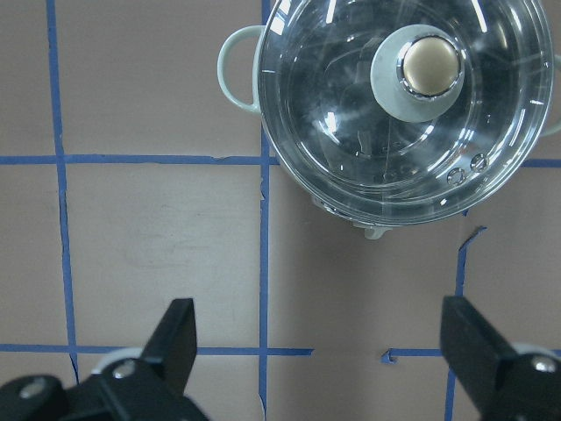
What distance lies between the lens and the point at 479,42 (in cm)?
34.7

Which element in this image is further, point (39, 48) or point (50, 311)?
point (50, 311)

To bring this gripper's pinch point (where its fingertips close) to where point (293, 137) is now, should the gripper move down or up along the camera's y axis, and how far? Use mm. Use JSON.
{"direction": "up", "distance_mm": 100}

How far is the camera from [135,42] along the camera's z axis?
0.454 metres

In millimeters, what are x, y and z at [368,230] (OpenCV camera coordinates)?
(77, 20, 391)

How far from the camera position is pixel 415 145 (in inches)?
14.86

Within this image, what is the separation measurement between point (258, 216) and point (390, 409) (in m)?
0.298

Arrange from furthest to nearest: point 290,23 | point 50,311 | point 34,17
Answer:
point 50,311, point 34,17, point 290,23

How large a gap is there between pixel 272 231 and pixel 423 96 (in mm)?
257

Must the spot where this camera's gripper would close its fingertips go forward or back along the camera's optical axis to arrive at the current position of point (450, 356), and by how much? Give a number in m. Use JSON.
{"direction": "back", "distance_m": 0.023}

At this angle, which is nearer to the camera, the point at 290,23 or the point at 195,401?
the point at 290,23

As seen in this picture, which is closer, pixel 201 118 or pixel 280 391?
pixel 201 118

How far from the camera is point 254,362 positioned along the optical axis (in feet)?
1.676

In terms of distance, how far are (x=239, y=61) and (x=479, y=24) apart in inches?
9.59

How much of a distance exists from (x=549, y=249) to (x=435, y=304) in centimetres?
15.0

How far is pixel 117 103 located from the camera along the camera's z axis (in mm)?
464

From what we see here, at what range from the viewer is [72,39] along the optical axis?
0.453 meters

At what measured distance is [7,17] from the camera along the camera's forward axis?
0.449 meters

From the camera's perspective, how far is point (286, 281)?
0.495 metres

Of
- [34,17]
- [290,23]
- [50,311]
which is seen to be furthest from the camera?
[50,311]

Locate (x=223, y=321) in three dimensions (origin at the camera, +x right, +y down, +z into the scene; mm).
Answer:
(-78, 138, 503)

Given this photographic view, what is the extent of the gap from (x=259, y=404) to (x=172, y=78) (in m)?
0.410

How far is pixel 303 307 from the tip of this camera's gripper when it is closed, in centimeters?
35.0

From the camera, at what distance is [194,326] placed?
14.4 cm

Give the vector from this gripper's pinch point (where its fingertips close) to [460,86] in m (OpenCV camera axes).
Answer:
(0.110, -0.125, 0.128)

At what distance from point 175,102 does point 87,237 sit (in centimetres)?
19.2

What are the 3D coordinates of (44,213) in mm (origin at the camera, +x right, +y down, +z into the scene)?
(-287, 5, 483)
